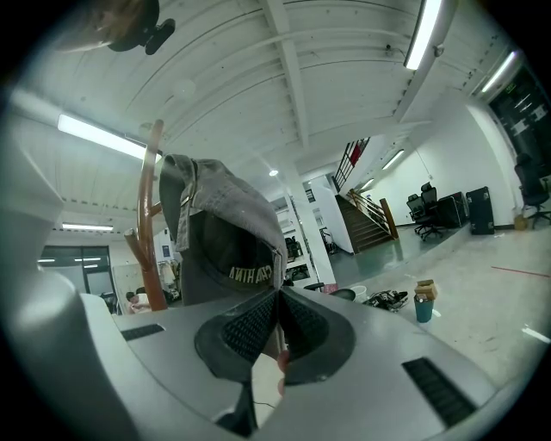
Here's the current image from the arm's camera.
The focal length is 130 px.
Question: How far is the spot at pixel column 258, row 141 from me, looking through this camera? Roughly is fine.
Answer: Depth: 1.88m.

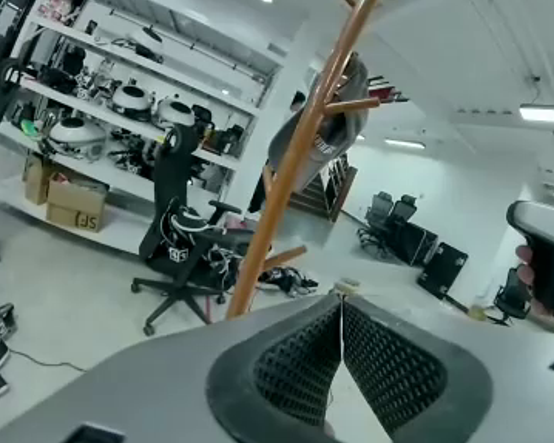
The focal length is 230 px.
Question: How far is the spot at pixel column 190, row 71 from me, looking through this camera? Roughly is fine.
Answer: Depth: 5.37m.

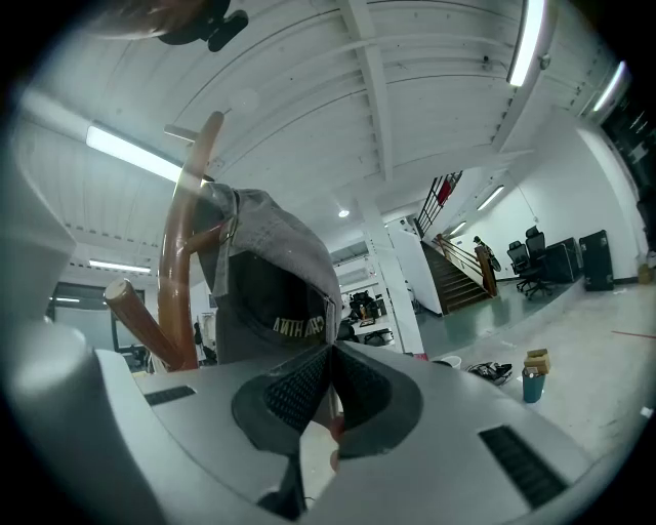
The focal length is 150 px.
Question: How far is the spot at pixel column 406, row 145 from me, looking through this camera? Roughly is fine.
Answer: Depth: 1.55m.

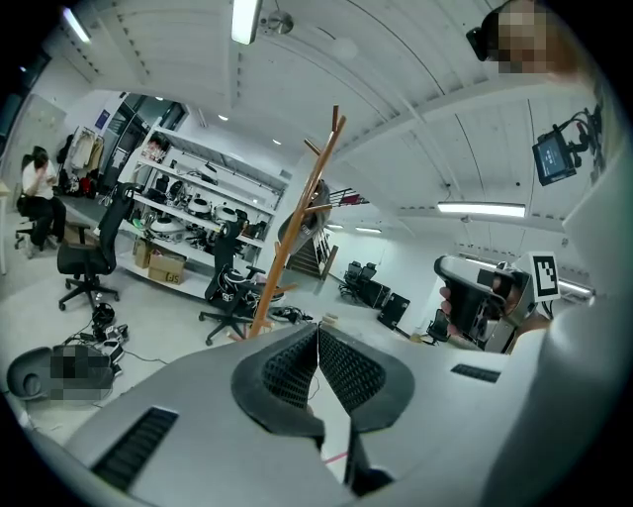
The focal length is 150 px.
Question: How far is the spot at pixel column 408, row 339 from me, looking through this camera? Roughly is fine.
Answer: Depth: 3.14m.

